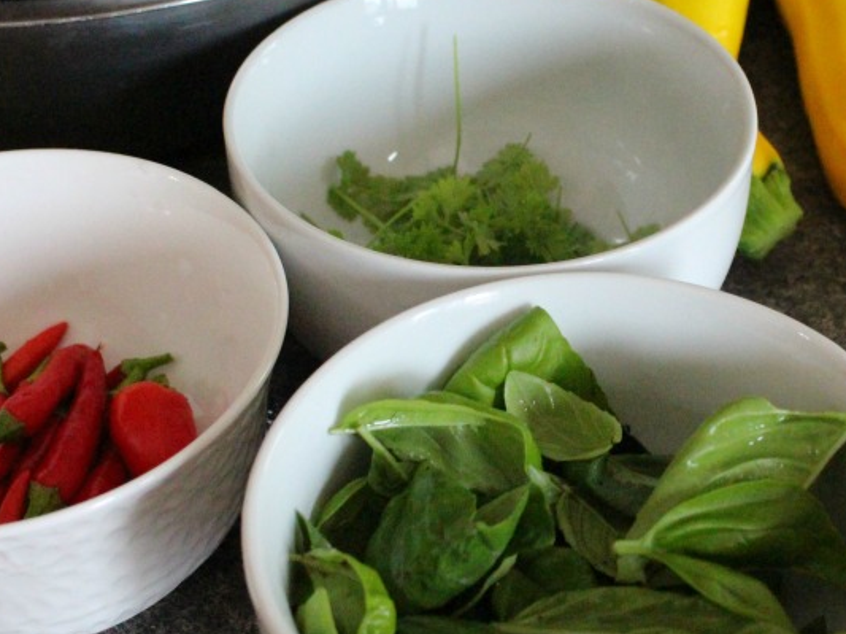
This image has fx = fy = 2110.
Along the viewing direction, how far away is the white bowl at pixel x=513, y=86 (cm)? 57.9
